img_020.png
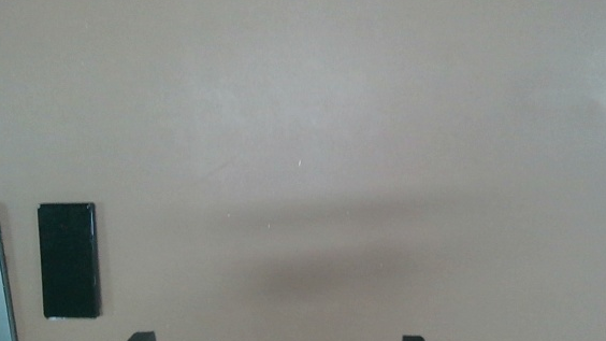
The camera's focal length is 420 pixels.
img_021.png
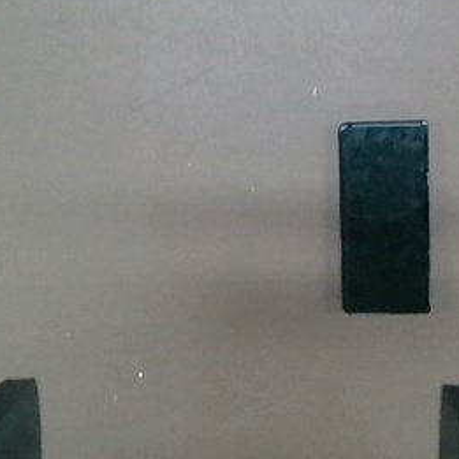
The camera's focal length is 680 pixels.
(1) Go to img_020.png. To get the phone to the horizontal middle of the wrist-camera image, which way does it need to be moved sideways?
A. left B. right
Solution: B
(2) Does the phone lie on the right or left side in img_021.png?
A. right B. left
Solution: A
